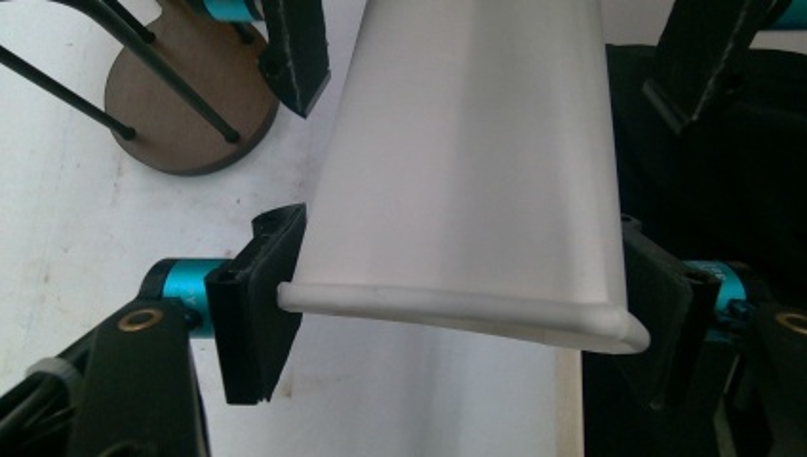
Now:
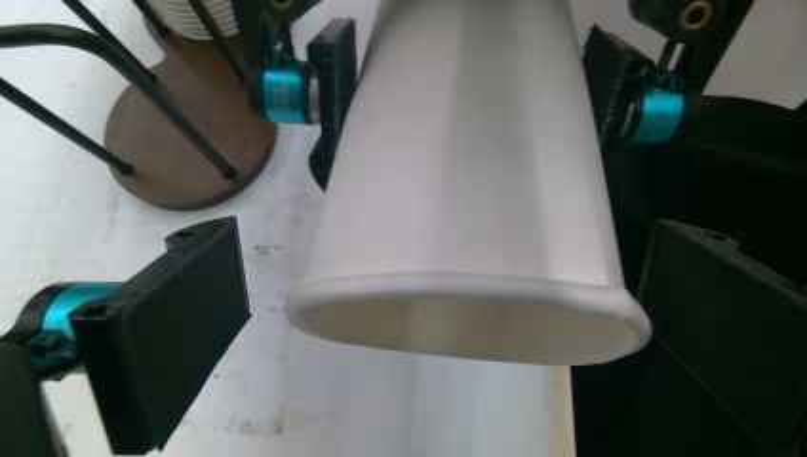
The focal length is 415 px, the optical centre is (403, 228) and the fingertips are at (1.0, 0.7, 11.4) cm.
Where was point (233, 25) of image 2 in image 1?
out of view
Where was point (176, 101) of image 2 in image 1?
[173, 62]
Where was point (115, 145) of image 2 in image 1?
[115, 109]
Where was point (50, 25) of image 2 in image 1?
out of view
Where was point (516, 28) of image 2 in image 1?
out of view
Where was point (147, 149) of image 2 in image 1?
[148, 112]
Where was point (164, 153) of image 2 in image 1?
[165, 116]
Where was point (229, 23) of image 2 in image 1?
out of view
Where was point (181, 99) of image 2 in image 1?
[180, 58]
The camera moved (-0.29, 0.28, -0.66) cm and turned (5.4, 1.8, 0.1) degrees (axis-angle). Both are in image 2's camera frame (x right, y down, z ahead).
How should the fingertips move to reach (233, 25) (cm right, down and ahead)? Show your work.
Same point in image 1: out of view, so can't triangulate
Depth by eye ~ 26.6 cm
Right of the camera ~ -11.0 cm
Down from the camera ~ -13.2 cm
From the fingertips = (right, down, depth) - fingertips = (-11.0, -13.2, 26.6) - (1.0, 0.7, 11.4) = (-12.0, -13.9, 15.2) cm
Between the fingers? no
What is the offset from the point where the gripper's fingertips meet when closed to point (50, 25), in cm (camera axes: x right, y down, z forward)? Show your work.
Same point in image 1: out of view, so can't triangulate
Depth by eye ~ 13.6 cm
Right of the camera = (x - centre x) * depth / focal length = (50 - 403) * 13.6 / 415 = -11.6 cm
Down from the camera = (y - centre y) * depth / focal length = (25 - 228) * 13.6 / 415 = -6.7 cm
From the fingertips = (right, down, depth) - fingertips = (-11.6, -6.7, 13.6) - (1.0, 0.7, 11.4) = (-12.6, -7.4, 2.2) cm
Between the fingers? no
